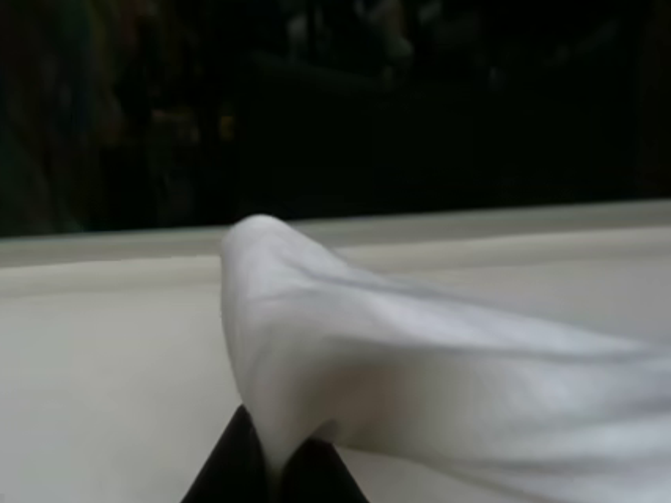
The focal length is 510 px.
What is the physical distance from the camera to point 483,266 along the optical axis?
416 millimetres

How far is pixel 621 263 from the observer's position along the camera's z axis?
0.436 metres

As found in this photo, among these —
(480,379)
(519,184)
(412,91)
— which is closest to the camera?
(480,379)

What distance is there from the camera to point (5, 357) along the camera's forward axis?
0.374 m

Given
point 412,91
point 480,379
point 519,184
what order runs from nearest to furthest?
point 480,379 → point 412,91 → point 519,184

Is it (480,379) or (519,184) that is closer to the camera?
(480,379)

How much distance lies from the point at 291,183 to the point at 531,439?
254 mm

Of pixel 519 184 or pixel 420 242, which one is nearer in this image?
pixel 420 242

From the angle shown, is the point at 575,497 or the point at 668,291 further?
the point at 668,291

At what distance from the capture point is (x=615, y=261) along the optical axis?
0.435 metres

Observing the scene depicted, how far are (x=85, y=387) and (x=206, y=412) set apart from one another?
0.336 ft

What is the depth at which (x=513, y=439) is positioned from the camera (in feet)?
1.209

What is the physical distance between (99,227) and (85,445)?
195 millimetres

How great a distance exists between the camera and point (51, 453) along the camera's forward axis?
0.420 m

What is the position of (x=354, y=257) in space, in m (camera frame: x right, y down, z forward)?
(0.013, 0.004, 0.397)

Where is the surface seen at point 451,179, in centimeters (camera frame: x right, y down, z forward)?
(9.4, -5.9, 43.3)

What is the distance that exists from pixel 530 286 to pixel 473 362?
0.098 m

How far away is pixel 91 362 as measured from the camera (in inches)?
15.31

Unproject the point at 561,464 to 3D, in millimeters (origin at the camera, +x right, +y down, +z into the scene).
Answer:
(154, 147, 371)

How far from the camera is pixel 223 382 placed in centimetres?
41.9

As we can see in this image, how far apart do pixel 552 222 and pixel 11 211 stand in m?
0.431

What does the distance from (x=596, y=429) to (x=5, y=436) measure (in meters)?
0.463

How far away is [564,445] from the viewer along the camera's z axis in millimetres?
371
